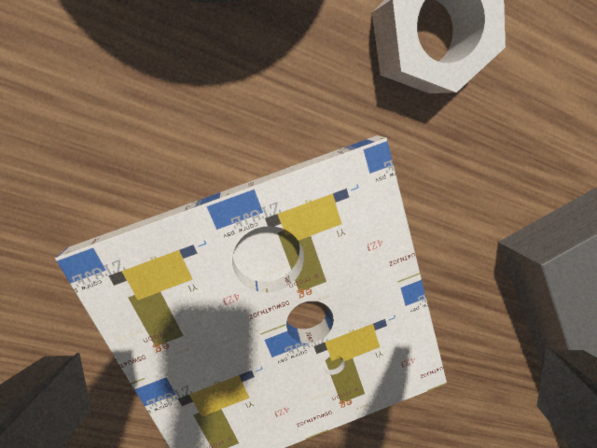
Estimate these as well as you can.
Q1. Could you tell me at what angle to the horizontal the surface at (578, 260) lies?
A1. 0°

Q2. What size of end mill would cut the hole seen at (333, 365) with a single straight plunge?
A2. 10 mm

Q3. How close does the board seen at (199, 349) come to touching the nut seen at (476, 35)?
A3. 22 mm

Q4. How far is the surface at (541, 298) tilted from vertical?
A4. 0°

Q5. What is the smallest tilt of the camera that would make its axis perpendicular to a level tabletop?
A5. 20°

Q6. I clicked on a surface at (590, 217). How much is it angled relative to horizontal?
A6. 90°

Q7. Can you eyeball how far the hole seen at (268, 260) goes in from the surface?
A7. 10 mm

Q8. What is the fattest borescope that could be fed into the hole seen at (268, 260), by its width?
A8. 29 mm

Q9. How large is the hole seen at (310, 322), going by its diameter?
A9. 21 mm

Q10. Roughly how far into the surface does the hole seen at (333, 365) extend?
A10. 3 mm

